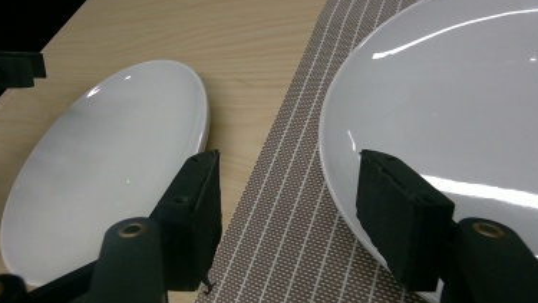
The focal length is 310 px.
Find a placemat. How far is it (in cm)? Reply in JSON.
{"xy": [297, 274], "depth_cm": 16.1}
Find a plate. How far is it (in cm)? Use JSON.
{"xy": [109, 155], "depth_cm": 27.9}
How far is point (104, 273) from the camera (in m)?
0.054
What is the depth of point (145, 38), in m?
0.385
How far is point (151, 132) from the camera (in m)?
0.271
